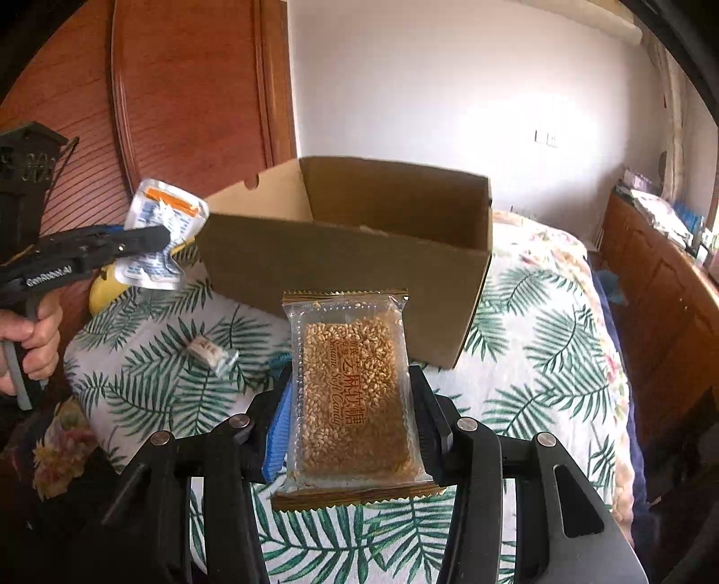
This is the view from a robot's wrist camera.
which one closer to camera, the small wrapped candy at (x=209, y=351) or the sesame soft candy pack at (x=353, y=391)?
=> the sesame soft candy pack
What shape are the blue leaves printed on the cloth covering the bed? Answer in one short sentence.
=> The leaves on the cloth are green, not blue, and they are shaped like fern or palm fronds.
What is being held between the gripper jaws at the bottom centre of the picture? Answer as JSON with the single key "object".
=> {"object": "clear packet of sesame candy"}
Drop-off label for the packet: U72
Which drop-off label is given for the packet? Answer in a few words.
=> Label U72
depth from camera for pixel (x=424, y=405)
=> approximately 86 millimetres
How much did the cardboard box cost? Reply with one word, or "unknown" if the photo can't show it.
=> Unknown
